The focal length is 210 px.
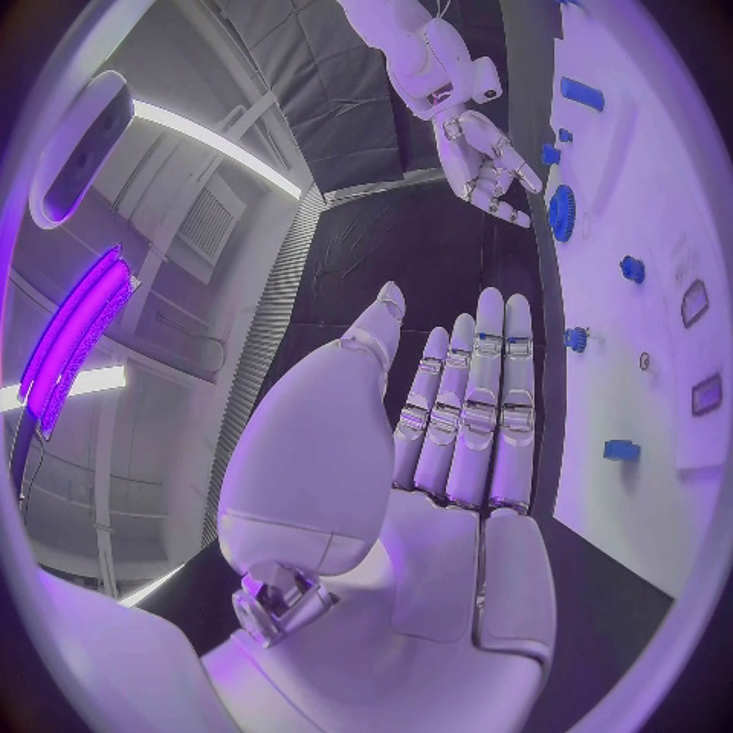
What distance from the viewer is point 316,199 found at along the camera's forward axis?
149.3cm

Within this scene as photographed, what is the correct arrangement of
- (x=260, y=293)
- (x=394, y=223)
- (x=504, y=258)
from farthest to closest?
(x=260, y=293), (x=394, y=223), (x=504, y=258)

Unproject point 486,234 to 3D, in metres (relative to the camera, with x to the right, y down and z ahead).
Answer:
(0.478, -0.447, 0.718)

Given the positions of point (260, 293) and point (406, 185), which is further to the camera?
point (260, 293)

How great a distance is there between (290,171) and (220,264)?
1296 mm

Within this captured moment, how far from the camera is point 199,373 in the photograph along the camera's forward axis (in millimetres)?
1368

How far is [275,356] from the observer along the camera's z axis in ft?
3.881

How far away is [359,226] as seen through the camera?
3.616 feet

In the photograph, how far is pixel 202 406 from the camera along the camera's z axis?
4.319 feet

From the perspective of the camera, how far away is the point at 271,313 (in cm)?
134.0

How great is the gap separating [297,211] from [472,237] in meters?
1.573

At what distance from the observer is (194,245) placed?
4.266ft

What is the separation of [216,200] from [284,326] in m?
1.386

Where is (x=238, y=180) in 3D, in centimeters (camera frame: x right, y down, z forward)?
(-138.8, -158.0, 158.5)

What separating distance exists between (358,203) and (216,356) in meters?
1.462

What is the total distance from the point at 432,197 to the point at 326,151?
706 millimetres

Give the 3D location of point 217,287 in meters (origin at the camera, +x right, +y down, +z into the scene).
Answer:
(-1.427, -0.603, 1.569)

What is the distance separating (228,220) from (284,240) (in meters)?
0.717

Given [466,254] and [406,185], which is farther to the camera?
[406,185]

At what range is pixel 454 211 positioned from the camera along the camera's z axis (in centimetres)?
83.2

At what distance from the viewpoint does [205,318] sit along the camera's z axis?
1511mm

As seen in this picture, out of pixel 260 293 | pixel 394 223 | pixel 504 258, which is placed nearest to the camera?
pixel 504 258
